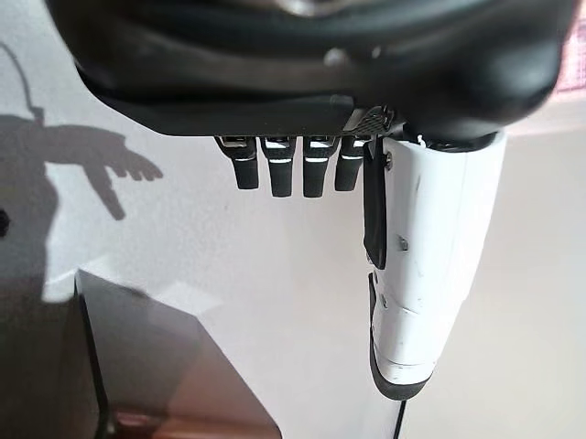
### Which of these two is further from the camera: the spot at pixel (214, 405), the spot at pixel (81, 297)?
The spot at pixel (81, 297) sits farther back.

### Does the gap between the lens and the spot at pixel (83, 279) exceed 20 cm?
Yes.

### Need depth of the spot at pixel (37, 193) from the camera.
Looks like 41.2 cm.

